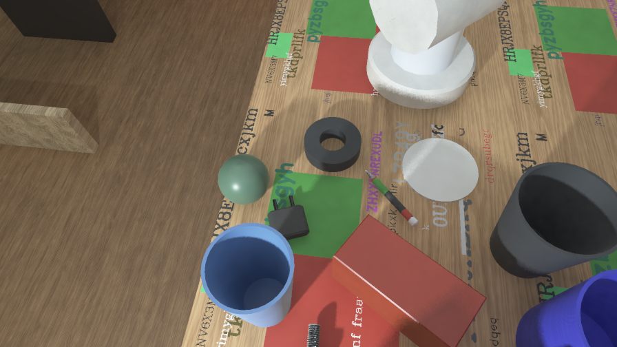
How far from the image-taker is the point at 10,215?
4.735 ft

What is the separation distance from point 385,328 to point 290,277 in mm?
143

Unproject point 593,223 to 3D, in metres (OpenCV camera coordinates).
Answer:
(0.259, 0.045, 0.366)

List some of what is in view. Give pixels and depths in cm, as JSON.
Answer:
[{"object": "pen", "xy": [392, 200], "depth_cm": 45.2}, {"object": "coaster", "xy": [440, 170], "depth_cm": 47.4}, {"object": "ball", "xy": [244, 179], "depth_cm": 42.1}, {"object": "cup", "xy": [557, 217], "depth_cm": 40.3}]

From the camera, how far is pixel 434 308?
336 millimetres

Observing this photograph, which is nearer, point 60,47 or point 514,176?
point 514,176

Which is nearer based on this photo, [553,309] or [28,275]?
[553,309]

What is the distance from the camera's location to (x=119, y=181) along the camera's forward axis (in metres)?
1.501

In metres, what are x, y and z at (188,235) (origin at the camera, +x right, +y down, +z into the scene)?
(-0.412, 0.211, 1.380)

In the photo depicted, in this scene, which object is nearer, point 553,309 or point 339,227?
point 553,309

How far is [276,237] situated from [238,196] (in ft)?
0.373

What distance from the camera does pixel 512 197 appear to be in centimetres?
35.4

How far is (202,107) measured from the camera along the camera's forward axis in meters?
1.672

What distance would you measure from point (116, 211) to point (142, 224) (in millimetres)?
118

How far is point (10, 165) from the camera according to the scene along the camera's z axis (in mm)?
1555

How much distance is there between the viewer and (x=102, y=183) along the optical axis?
59.01 inches

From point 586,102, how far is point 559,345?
1.154 feet

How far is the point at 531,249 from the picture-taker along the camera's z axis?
345mm
